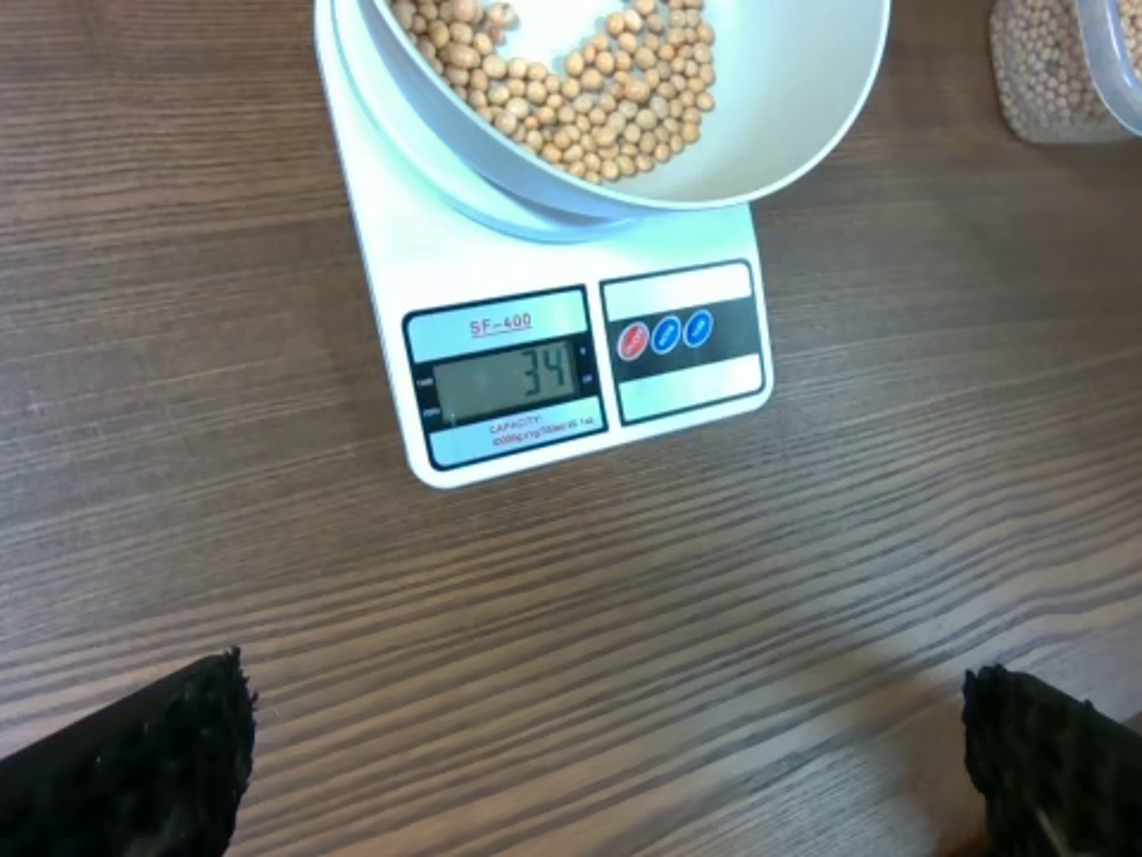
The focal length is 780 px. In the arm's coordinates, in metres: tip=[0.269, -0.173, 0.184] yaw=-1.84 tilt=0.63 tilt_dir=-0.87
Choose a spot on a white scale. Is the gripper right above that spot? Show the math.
White scale: pixel (574, 324)
Spot straight below the gripper: (413, 550)
Gap right in the picture ≈ 0.052 m
Gap up in the picture ≈ 0.082 m
Picture right, in the arm's axes = (cos(yaw), sin(yaw)) = (cos(-1.84), sin(-1.84)) = (-0.266, -0.964)
Picture up, in the arm's axes = (-sin(yaw), cos(yaw)) = (0.964, -0.266)
Move = gap right × picture right + gap up × picture up = 0.052 × (-0.266, -0.964) + 0.082 × (0.964, -0.266) = (0.065, -0.072) m
New position = tip + move = (0.269, -0.173) + (0.065, -0.072) = (0.334, -0.245) m
Length of the move = √(0.065² + (-0.072)²) = 0.097 m
Lined up (within 0.02 m)? 0.097 ≥ 0.02, so no
